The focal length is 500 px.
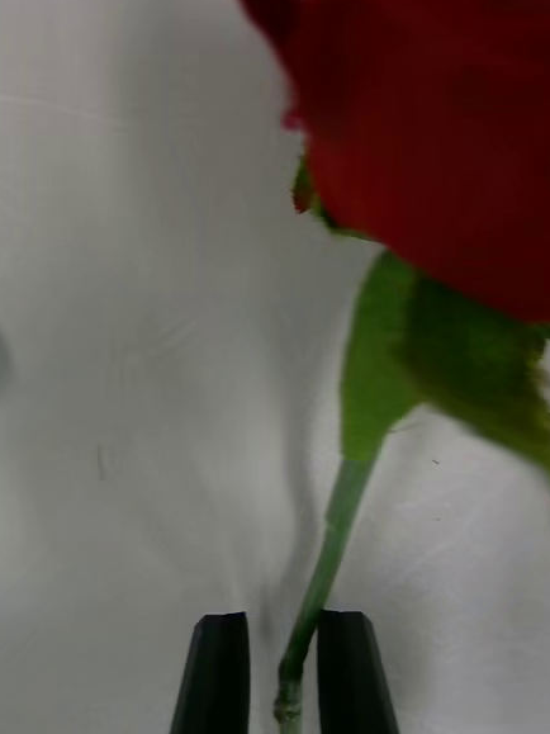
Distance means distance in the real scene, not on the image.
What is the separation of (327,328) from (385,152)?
3.1 cm

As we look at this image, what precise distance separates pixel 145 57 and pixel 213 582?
0.335 feet

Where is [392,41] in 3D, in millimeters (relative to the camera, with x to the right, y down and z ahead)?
(18, -49, 75)

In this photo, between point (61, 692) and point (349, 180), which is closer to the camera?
point (349, 180)

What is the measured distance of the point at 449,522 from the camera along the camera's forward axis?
0.340 feet

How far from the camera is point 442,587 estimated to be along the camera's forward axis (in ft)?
0.354

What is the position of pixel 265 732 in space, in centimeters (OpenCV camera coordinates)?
(-0.2, 8.9, 11.8)

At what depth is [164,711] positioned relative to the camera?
0.120m

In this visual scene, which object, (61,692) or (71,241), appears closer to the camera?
(71,241)

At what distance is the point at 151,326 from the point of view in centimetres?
9.4

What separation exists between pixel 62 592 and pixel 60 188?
0.086 metres

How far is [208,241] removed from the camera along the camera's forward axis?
89mm

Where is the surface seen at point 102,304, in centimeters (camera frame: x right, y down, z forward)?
(-3.2, -1.1, 9.3)

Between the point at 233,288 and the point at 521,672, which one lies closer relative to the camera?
the point at 233,288

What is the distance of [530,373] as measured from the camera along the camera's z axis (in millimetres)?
90

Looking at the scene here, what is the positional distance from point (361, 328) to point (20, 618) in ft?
0.334

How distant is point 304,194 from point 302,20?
0.025m

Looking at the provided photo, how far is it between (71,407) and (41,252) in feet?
0.098

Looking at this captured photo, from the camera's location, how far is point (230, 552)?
10.7 centimetres

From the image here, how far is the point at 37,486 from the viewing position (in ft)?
0.339

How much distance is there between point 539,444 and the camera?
0.310 ft
